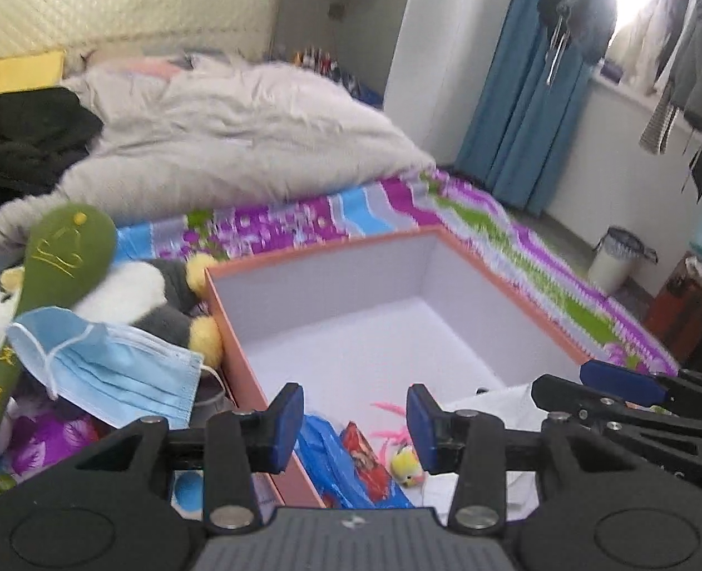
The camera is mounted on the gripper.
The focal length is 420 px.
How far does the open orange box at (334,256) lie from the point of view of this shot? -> 47.0 cm
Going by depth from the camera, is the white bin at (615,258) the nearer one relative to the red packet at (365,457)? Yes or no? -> No
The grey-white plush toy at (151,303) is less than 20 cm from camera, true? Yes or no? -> No
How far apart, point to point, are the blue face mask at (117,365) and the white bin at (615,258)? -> 208.7 cm
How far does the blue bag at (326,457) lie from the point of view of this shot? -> 32.6 cm
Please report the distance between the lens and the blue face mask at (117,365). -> 30.3 cm
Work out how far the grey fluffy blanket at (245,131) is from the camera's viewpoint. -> 82.3 cm
